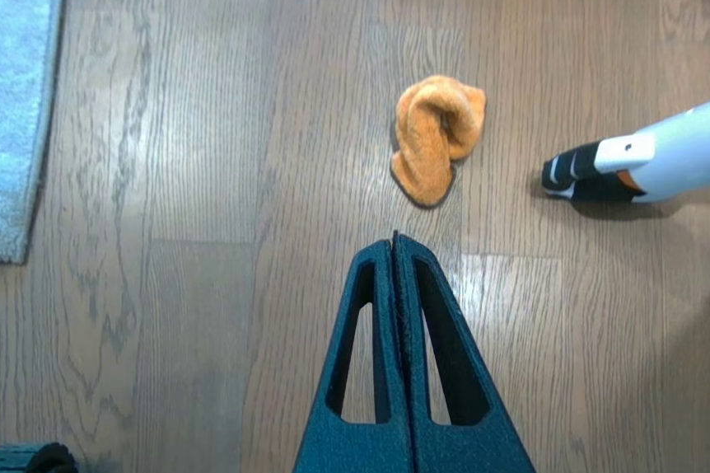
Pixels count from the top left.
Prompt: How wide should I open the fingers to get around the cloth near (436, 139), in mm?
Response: 99

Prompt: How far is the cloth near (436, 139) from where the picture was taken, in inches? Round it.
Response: 24

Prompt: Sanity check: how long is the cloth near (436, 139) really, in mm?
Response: 147

